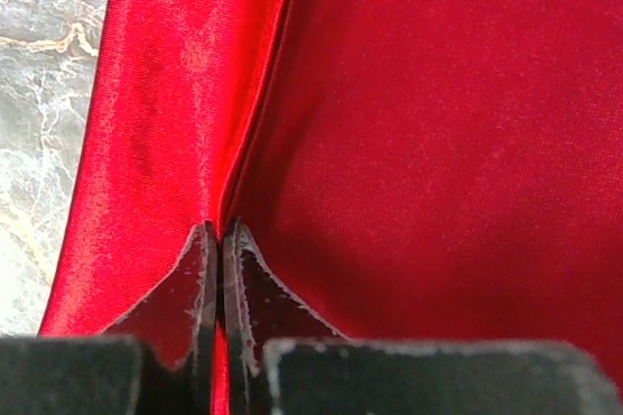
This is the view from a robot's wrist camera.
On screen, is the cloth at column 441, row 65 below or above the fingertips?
In the shot, the cloth at column 441, row 65 is above the fingertips.
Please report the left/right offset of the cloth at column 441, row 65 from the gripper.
Just about 2.0 inches right.
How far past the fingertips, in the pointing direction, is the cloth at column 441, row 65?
The cloth at column 441, row 65 is 0.8 inches ahead.
